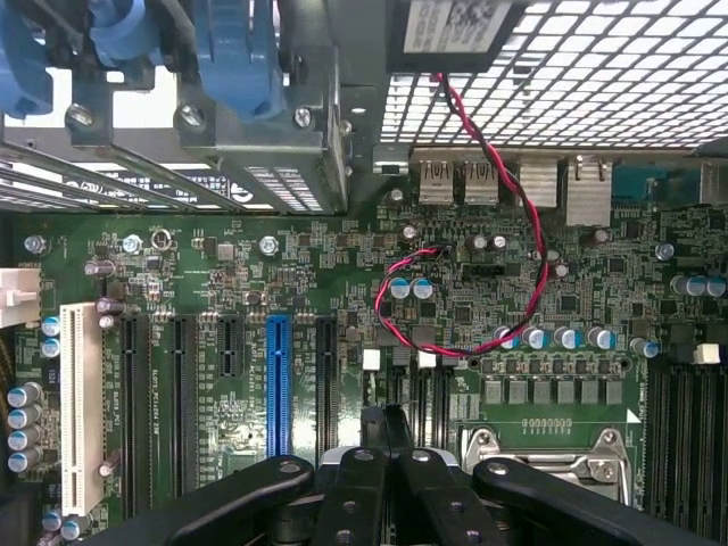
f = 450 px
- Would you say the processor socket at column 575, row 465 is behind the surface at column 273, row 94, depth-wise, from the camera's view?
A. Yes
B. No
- A.
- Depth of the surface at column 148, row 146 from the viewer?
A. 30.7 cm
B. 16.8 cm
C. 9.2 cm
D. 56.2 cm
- C.
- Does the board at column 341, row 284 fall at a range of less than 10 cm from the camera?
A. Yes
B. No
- B.
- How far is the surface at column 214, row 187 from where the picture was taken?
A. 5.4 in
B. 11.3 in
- A.
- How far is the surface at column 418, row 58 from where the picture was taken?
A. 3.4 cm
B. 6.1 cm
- B.
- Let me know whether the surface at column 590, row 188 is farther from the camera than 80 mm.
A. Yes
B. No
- A.
